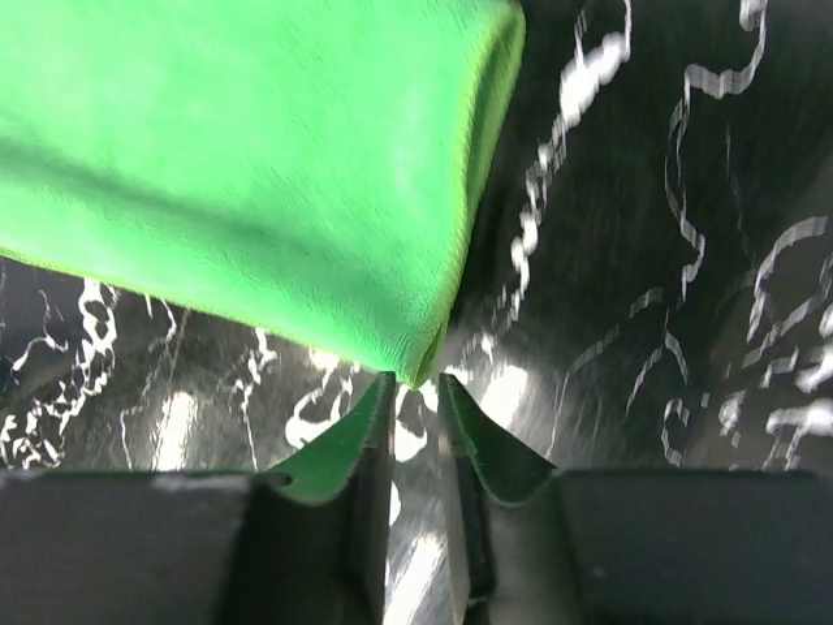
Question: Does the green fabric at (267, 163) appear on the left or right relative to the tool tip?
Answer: Left.

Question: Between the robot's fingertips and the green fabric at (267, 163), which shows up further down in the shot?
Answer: The robot's fingertips.

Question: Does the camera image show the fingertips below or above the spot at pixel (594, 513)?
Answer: Above.

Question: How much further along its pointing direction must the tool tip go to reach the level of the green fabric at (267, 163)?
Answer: 8.6 cm.

